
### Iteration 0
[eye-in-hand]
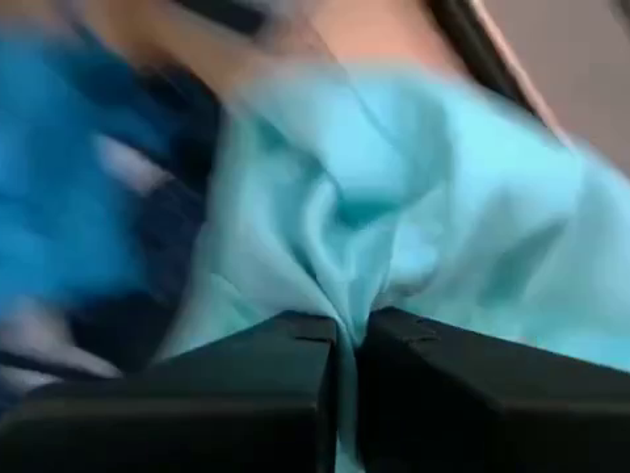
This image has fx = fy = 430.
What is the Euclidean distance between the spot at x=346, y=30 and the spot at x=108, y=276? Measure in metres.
about 0.257 m
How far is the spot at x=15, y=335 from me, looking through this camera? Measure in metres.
about 0.217 m
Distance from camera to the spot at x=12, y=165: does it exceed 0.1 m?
yes

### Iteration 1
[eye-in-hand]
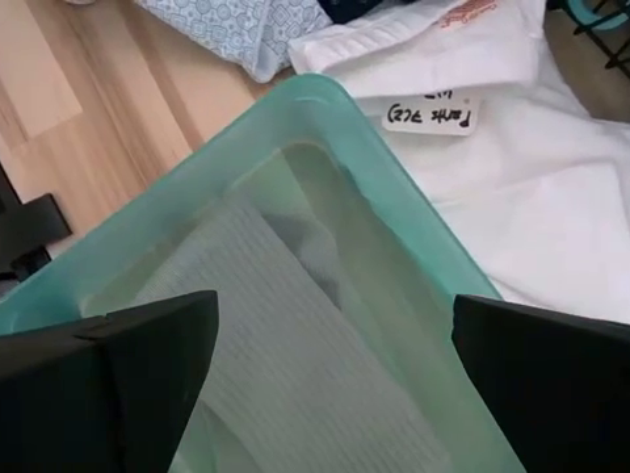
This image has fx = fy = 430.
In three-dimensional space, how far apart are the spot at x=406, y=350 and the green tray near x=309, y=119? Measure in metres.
about 0.137 m
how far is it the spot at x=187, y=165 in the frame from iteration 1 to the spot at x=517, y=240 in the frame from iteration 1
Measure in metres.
about 0.174 m
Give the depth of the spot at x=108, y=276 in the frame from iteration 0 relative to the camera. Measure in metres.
about 0.236 m
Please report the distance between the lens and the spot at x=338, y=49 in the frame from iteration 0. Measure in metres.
about 0.337 m
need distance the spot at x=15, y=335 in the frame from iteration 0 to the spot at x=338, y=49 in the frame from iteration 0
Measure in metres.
about 0.294 m
